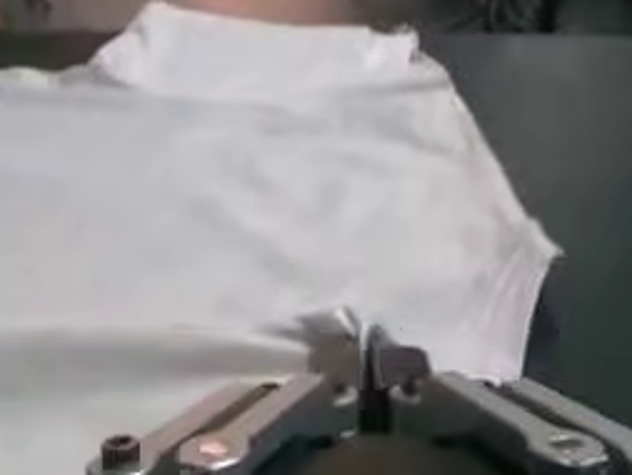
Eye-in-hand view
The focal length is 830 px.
Input: Range to the surface at 73,41? Measure in cm. Reply in plain English.
Output: It's about 53.2 cm away.
Input: Range to the surface at 56,341? Measure in cm. Reply in plain English.
Output: It's about 28.3 cm away.
Input: Range to the surface at 206,233? Measure in cm. Reply in plain English.
Output: It's about 33.1 cm away.
Input: Range to the surface at 578,396? Measure in cm. Reply in plain English.
Output: It's about 25.1 cm away.
Input: Range to the surface at 470,118? Measure in cm. Reply in plain English.
Output: It's about 40.2 cm away.
Input: Range to the surface at 48,391? Measure in cm. Reply in plain English.
Output: It's about 26.4 cm away.
